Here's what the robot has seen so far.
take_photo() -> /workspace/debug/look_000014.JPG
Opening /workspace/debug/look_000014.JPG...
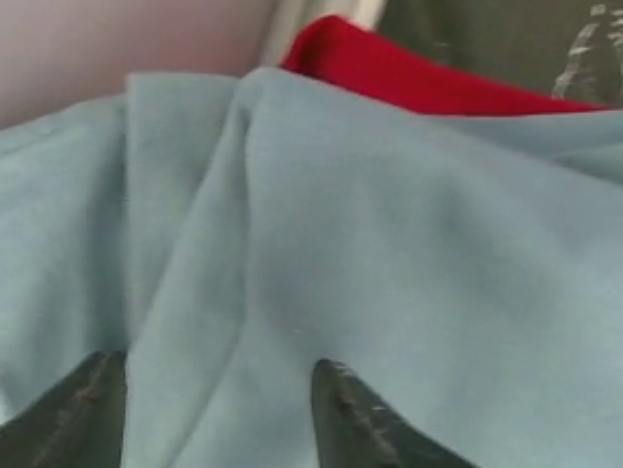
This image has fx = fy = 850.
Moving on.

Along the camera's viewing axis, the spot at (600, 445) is 170 millimeters out.
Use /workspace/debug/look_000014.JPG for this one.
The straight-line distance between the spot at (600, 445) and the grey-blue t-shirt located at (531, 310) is 30 millimeters.
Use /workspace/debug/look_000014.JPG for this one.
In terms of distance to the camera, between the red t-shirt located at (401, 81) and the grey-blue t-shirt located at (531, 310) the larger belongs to the red t-shirt.
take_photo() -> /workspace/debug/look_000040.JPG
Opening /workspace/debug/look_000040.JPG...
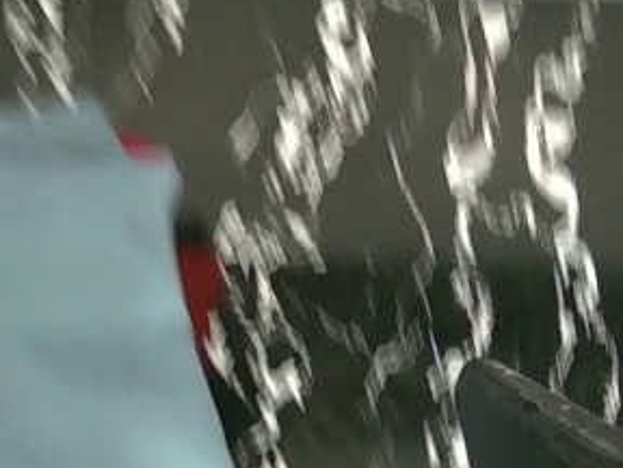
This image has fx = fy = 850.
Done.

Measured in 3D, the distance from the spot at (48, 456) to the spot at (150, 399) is 46 millimeters.
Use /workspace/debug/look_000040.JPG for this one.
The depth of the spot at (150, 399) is 337 millimeters.
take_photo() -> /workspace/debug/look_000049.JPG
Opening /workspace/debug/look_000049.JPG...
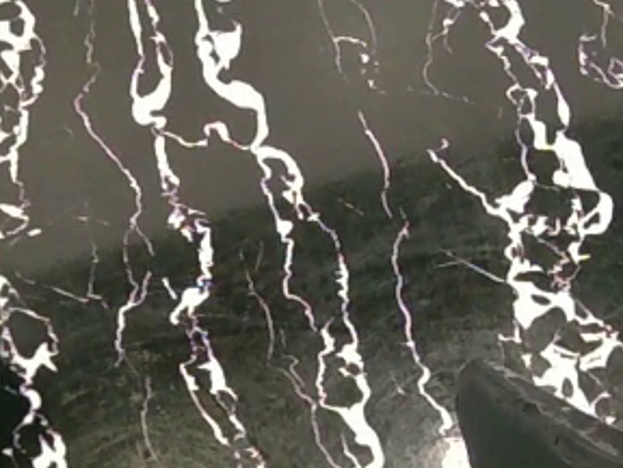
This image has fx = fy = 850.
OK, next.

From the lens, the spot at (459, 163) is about 421 millimeters away.
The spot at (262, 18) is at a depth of 431 millimeters.
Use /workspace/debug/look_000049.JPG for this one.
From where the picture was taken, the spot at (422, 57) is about 429 millimeters away.
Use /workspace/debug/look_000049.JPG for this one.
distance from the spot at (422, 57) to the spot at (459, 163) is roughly 56 millimeters
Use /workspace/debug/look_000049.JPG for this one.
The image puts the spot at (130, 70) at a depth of 426 millimeters.
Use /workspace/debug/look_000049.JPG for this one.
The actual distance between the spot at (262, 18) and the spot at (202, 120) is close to 60 millimeters.
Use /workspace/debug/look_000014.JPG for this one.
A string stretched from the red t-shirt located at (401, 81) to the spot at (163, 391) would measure 157 millimeters.
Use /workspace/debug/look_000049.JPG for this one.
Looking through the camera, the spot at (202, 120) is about 423 millimeters away.
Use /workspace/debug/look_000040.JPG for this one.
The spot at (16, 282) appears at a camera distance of 326 millimeters.
